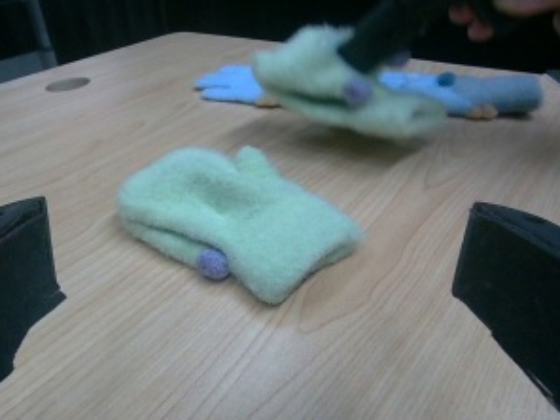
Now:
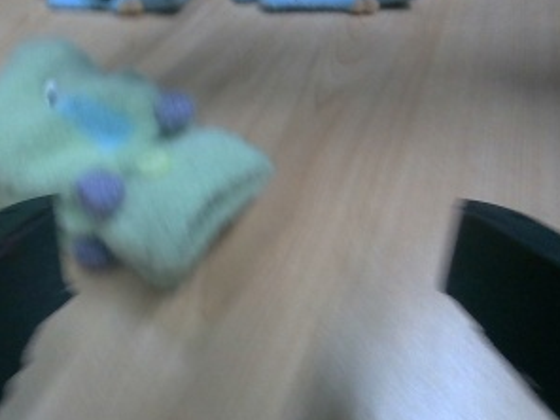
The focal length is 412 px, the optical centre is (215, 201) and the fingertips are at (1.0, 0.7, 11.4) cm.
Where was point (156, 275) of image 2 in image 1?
[265, 295]
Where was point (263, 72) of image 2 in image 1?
[377, 157]
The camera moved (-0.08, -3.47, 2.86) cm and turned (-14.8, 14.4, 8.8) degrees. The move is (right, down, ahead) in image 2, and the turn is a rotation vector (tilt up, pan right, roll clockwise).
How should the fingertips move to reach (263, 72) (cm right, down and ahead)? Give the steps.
Match in image 1: (377, 157)
Lens distortion: small
Without the rotation = (377, 157) rotated by (14.8, -14.4, -8.8) degrees = (256, 33)
Shift in y = 33 - 72 = -39 px
Pixels from centre = 33 - 201 = -168 px
Depth = (focal length * move down - pixels from centre * move ahead) / shift = (412 * (-3.47) - (-168) * 2.86) / (-39) = (-1429.64 - (-480.48)) / (-39) = -949.16 / (-39) = 24.3 cm
Right of the camera = (x - centre x) * depth / focal length = (263 - 215) * 24.3 / 412 = 2.8 cm
Down from the camera = (y - centre y) * depth / focal length = (72 - 201) * 24.3 / 412 = -7.6 cm
Offset = (right, down, depth) - fingertips = (2.8, -7.6, 24.3) - (1.0, 0.7, 11.4) = (1.8, -8.3, 12.9) cm
Between the fingers? no
